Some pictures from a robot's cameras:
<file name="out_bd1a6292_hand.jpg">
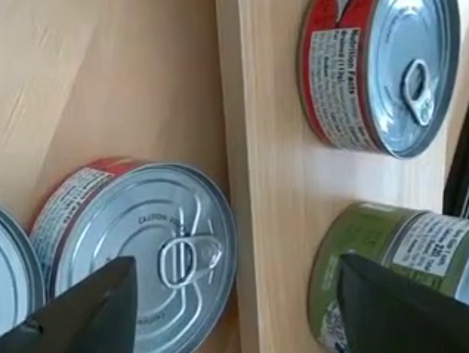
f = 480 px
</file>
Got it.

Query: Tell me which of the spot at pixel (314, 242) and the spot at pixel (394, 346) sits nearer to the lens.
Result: The spot at pixel (394, 346)
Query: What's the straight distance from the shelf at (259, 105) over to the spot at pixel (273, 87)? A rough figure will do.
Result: 1 centimetre
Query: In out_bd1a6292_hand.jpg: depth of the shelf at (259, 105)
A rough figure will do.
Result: 20 centimetres
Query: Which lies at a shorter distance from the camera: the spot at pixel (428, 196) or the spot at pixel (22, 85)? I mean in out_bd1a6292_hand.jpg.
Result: The spot at pixel (22, 85)
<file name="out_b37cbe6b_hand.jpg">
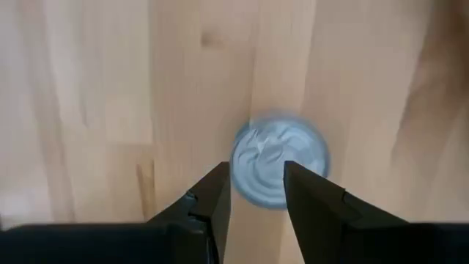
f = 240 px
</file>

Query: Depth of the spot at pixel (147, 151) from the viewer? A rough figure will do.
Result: 24 centimetres
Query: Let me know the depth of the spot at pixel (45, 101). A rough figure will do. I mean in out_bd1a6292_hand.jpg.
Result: 18 centimetres
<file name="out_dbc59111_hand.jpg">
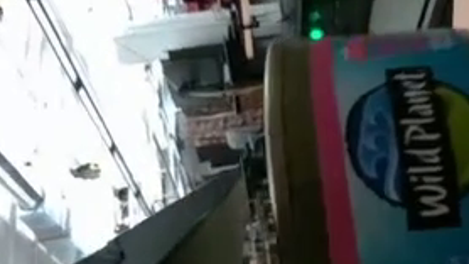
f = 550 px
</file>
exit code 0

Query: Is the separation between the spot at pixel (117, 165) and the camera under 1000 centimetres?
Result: Yes
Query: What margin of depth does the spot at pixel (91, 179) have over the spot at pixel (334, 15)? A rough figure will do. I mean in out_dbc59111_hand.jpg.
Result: 125 centimetres
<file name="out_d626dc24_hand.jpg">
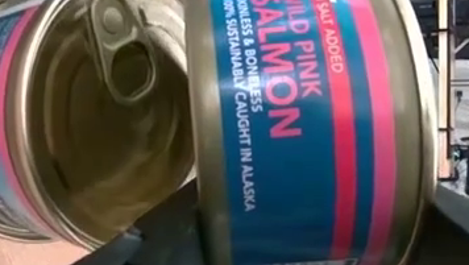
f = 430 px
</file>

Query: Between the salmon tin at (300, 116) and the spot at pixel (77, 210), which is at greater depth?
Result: The spot at pixel (77, 210)
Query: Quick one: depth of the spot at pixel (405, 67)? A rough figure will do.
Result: 8 centimetres
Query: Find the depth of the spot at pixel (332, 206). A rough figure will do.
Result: 8 centimetres
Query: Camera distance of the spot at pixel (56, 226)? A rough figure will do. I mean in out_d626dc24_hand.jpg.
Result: 11 centimetres
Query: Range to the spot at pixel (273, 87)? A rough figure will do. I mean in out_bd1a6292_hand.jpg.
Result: 21 centimetres
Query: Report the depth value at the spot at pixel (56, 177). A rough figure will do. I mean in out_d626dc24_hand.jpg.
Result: 10 centimetres
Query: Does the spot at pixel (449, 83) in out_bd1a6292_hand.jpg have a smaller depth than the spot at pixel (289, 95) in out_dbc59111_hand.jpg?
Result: No
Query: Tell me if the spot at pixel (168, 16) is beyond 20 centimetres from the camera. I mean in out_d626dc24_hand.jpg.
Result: No
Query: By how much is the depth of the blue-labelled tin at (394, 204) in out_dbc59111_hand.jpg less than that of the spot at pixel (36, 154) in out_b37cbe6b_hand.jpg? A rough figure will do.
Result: 16 centimetres
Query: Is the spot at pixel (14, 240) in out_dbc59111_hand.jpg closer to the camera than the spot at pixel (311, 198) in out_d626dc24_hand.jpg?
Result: No
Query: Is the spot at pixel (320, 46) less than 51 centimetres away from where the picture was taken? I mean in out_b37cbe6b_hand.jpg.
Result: Yes
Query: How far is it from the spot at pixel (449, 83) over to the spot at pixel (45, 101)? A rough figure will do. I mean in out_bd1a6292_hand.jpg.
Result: 19 centimetres
